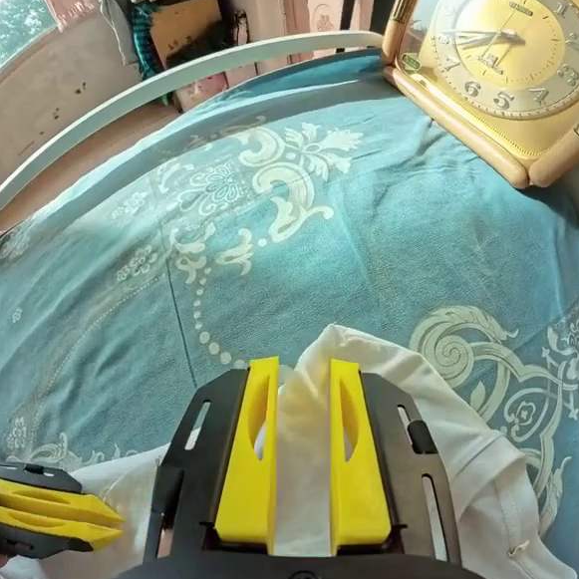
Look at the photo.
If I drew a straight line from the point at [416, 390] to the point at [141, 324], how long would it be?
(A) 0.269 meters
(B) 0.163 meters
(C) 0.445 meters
(A) 0.269 meters

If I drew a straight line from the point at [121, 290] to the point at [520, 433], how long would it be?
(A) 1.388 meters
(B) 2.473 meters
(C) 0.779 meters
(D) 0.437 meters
(D) 0.437 meters

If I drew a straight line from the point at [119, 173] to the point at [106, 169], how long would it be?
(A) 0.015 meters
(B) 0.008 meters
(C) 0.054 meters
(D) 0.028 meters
(C) 0.054 meters

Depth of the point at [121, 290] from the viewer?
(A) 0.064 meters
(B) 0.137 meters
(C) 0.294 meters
(C) 0.294 meters

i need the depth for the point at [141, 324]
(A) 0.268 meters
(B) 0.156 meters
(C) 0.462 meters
(A) 0.268 meters

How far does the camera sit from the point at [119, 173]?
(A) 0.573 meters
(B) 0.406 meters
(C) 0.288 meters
(B) 0.406 meters

